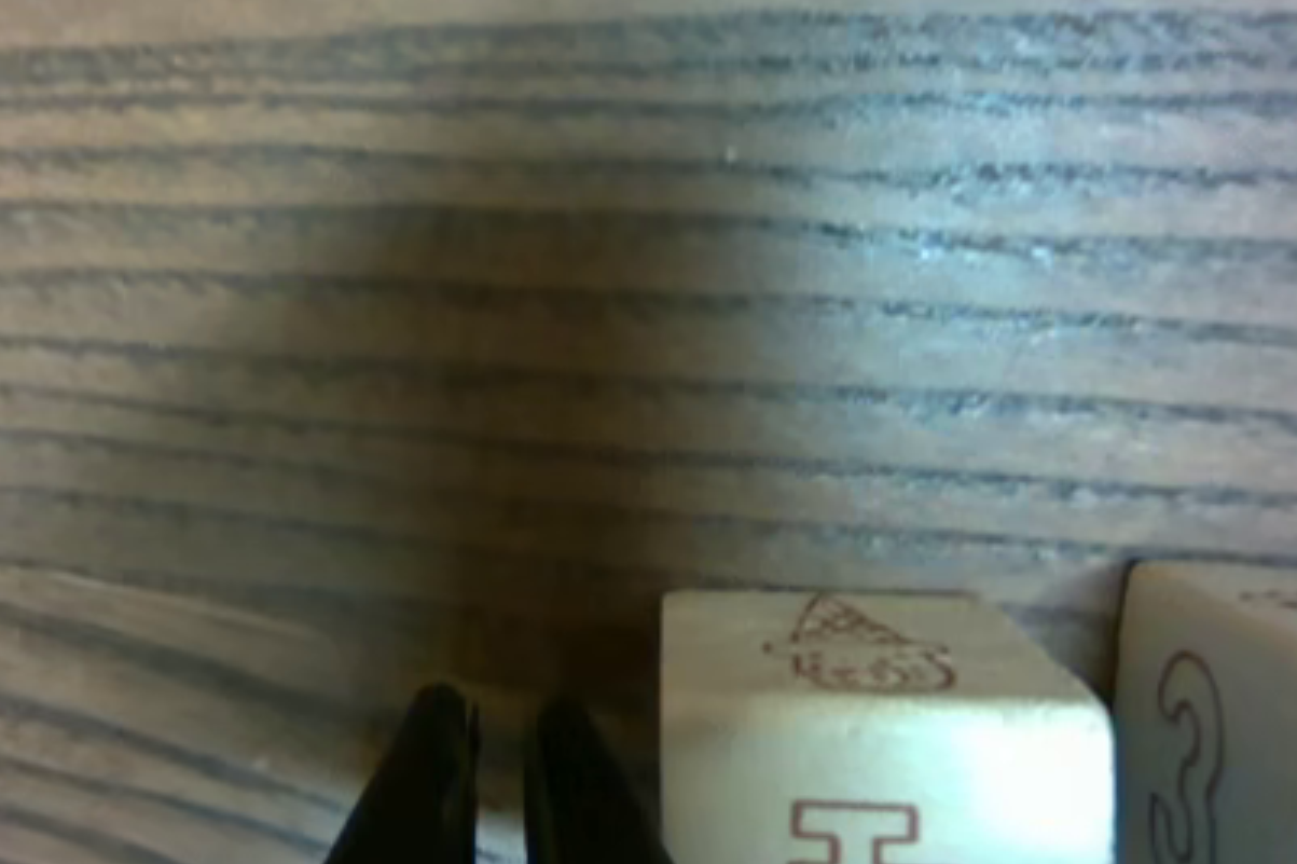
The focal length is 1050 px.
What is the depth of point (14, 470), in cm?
11.1
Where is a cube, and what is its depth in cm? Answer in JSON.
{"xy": [884, 742], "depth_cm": 7.5}
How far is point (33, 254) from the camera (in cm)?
11.0
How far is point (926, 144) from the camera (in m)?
0.098
